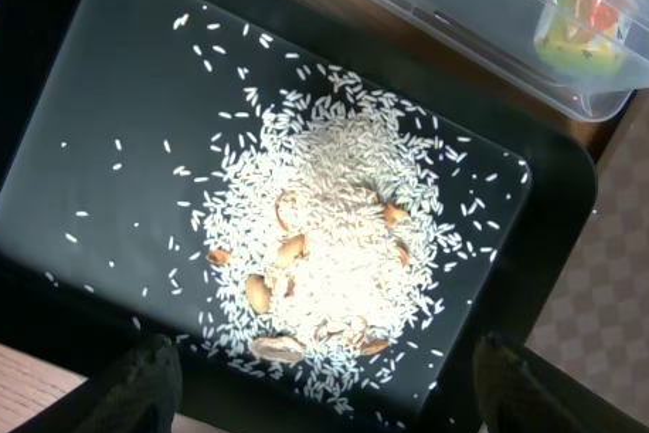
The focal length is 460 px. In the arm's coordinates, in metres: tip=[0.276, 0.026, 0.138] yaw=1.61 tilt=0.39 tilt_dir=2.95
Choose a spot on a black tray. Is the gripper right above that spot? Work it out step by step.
Black tray: pixel (67, 327)
Where the gripper would land: (294, 240)
Gap right in the image ≈ -0.111 m
Gap up in the image ≈ -0.042 m
Image right, in the arm's axes = (cos(yaw), sin(yaw)) = (cos(1.61), sin(1.61)) = (-0.039, 0.999)
Image up, in the arm's axes = (-sin(yaw), cos(yaw)) = (-0.999, -0.039)
Move = gap right × image right + gap up × image up = -0.111 × (-0.039, 0.999) + (-0.042) × (-0.999, -0.039) = (0.046, -0.109) m
Target = tip + move = (0.276, 0.026) + (0.046, -0.109) = (0.322, -0.083) m
Length of the move = √(0.046² + (-0.109)²) = 0.118 m
Lined up (within 0.02 m)? 0.118 ≥ 0.02, so no
